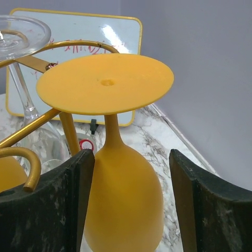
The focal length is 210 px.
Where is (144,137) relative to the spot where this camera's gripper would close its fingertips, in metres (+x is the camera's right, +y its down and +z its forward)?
(0.048, 0.010, 0.409)

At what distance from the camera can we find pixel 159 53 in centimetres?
56.9

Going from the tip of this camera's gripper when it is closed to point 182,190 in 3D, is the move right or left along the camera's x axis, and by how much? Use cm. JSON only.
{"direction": "right", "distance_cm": 2.5}

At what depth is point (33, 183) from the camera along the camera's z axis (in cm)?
8.0

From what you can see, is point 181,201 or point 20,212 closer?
point 20,212

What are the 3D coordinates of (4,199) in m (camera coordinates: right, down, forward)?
(-0.036, 0.022, 0.063)

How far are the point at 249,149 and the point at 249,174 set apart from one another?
5.5 cm

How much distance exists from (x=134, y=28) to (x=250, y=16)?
289 millimetres

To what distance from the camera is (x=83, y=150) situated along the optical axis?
5.55 inches

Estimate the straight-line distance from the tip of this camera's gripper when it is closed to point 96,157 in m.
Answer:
0.025

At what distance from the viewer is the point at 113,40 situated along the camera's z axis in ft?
1.738

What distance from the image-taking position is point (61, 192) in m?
0.089

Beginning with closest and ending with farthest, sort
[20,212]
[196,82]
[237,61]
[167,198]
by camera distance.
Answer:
[20,212], [237,61], [167,198], [196,82]

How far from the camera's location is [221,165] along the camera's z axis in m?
0.461

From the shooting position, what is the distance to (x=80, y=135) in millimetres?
495

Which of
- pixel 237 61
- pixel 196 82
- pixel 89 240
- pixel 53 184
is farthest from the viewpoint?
pixel 196 82

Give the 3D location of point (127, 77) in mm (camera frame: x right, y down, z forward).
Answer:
(1, -28, 120)

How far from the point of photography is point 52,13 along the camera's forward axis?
1.762 ft

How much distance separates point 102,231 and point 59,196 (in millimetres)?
74

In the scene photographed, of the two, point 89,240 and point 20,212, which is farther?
point 89,240

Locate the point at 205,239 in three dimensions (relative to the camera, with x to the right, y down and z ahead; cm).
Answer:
(2.7, 3.9, 6.8)

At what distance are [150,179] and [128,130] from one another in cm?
42.5

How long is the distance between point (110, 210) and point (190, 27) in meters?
0.418

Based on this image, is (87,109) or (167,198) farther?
(167,198)

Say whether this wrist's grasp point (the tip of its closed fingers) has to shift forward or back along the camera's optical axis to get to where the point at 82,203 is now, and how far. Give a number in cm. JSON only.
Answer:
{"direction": "back", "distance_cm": 2.9}

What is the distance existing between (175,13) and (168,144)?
1.034 ft

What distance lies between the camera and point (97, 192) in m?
0.141
